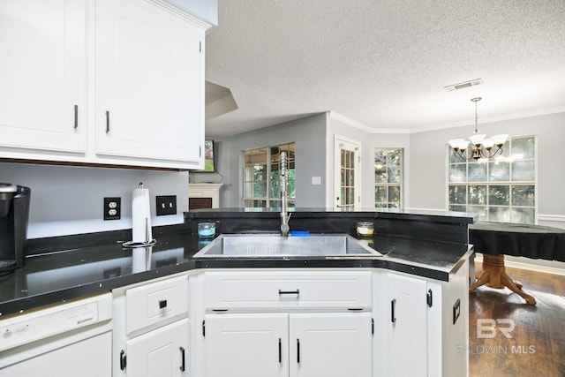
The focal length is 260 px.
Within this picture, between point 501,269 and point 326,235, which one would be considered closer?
point 326,235

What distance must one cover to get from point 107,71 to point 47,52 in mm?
189

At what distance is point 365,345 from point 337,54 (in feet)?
7.32

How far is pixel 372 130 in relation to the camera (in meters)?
5.27

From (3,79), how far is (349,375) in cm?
172

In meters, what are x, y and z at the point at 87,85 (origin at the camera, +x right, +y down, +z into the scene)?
(-0.79, -0.42, 1.05)

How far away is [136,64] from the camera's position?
119cm

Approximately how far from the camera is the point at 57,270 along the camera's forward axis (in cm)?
93

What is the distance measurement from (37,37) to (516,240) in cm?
355

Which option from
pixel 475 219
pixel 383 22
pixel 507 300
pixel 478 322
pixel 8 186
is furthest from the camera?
pixel 507 300

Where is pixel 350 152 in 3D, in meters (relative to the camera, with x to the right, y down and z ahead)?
(1.22, -0.65, 4.69)

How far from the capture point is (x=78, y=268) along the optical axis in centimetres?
96

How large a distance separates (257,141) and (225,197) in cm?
157

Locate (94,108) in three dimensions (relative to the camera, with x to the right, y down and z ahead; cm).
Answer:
(-77, -33, 107)

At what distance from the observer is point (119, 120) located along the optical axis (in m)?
1.14

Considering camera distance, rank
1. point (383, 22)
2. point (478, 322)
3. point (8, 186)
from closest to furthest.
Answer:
point (8, 186) < point (383, 22) < point (478, 322)

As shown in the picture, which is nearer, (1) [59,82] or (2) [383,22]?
(1) [59,82]

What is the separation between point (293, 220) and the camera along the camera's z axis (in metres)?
1.75

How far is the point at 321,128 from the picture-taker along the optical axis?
415 cm

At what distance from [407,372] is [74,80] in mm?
1761

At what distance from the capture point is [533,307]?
8.41 feet

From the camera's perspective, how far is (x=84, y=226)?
4.25 ft
